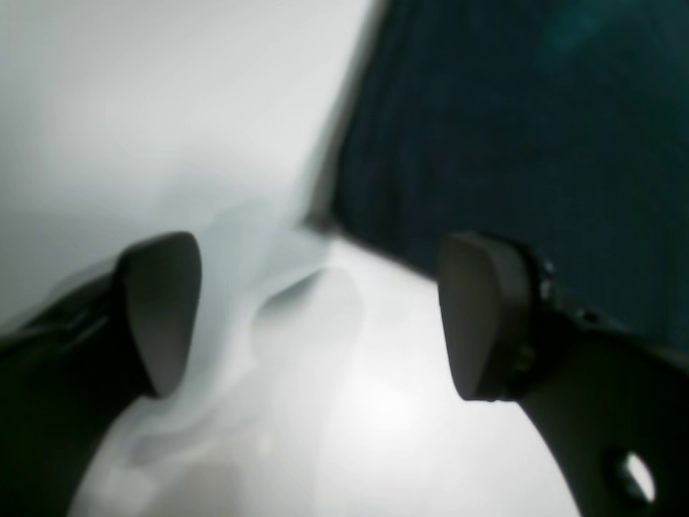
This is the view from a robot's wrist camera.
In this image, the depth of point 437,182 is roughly 16 cm.
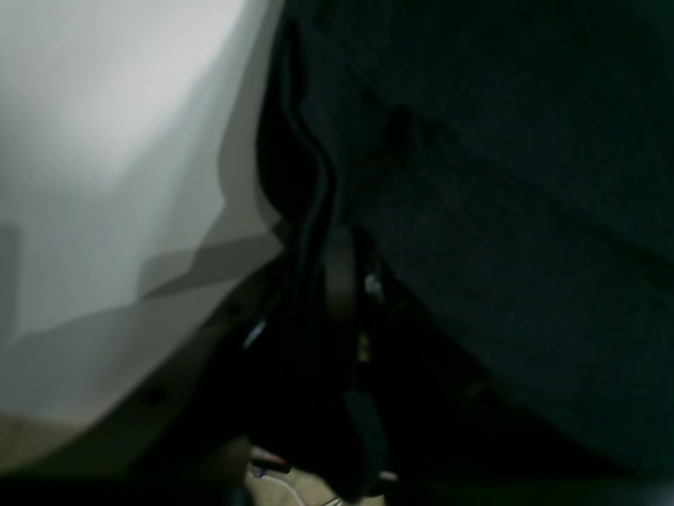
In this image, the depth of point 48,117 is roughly 9 cm.
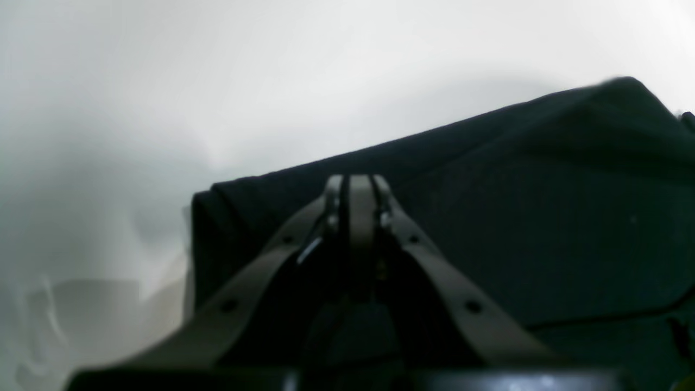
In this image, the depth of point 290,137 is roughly 17 cm.
